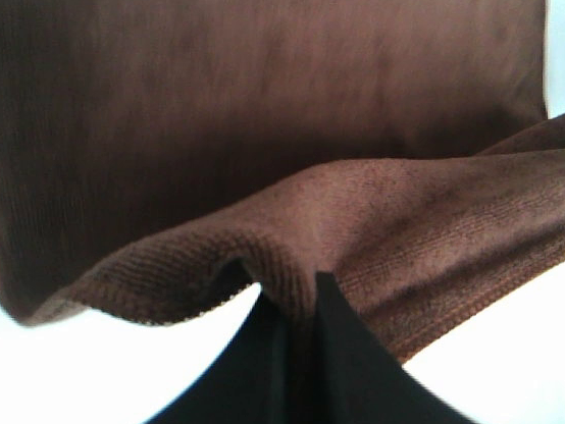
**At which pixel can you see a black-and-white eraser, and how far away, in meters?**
I can't find the black-and-white eraser in this picture.

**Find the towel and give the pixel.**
<276, 110>

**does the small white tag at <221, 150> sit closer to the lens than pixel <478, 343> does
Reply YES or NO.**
No small white tag in view, so I can't say.

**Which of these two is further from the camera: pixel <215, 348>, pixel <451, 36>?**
Pixel <451, 36>

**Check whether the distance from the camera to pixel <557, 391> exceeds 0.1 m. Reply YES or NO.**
YES

